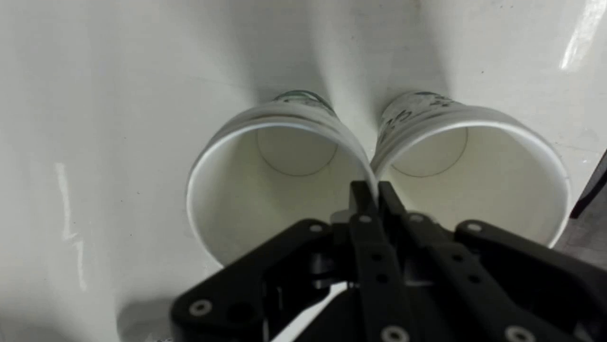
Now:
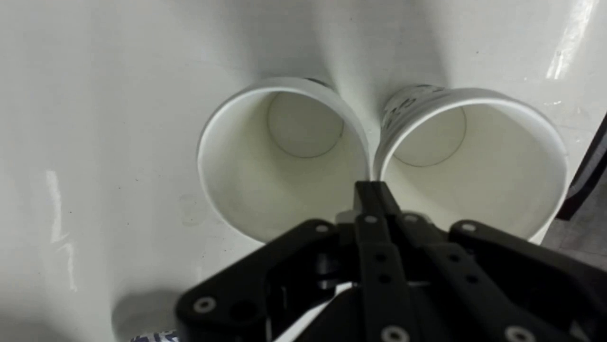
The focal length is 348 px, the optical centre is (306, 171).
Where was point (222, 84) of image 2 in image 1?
[221, 101]
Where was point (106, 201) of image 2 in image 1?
[108, 213]
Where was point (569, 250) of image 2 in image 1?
[575, 246]
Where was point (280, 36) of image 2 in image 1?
[280, 54]
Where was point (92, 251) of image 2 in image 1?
[95, 260]
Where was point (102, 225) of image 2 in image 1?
[104, 237]
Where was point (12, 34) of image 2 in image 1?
[10, 50]
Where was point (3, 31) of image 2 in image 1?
[1, 46]
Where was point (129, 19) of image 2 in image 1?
[126, 35]
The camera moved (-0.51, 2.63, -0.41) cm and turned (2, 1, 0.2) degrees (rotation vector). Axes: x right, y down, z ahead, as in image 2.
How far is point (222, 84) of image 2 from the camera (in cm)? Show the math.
Match in image 1: (221, 101)
Lens distortion: small
Corrected for the turn = (221, 101) rotated by (-2, -1, -0.2) degrees = (215, 114)
Shift in y = 114 − 84 = 30 px
Pixels from centre = 114 − 171 = -57 px
Depth = (focal length × move down − pixels from centre × move ahead) / shift = (348 × 2.63 − (-57) × (-0.41)) / 30 = (915.24 − 23.37) / 30 = 891.87 / 30 = 29.7 cm
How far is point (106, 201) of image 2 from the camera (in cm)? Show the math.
Match in image 1: (108, 213)
Lens distortion: small
Corrected for the turn = (108, 213) rotated by (-2, -1, -0.2) degrees = (99, 227)
Shift in y = 227 − 201 = 26 px
Pixels from centre = 227 − 171 = 56 px
Depth = (focal length × move down − pixels from centre × move ahead) / shift = (348 × 2.63 − 56 × (-0.41)) / 26 = (915.24 − (-22.96)) / 26 = 938.2 / 26 = 36.1 cm
